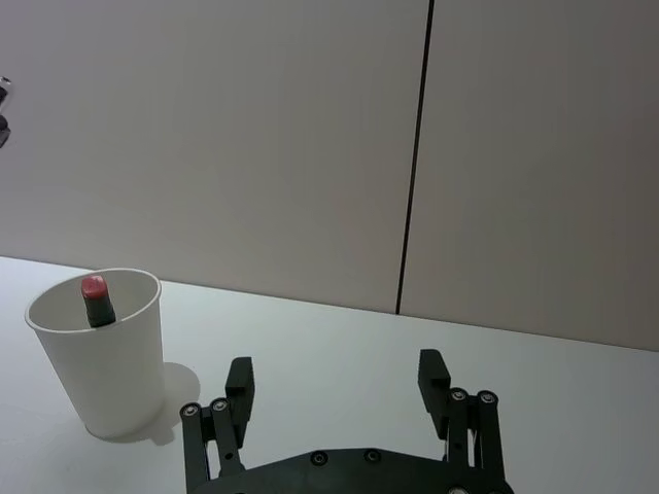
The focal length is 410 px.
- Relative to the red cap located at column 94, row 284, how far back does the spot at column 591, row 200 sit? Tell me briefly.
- Around 14.6 cm, I think.
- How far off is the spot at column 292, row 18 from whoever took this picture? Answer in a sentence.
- It's about 37.7 cm away.
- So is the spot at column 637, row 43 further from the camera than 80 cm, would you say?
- Nope.
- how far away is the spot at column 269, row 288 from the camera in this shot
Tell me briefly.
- Around 51.4 cm.
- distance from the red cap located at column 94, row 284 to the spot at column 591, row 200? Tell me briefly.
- Somewhere around 42.6 cm.
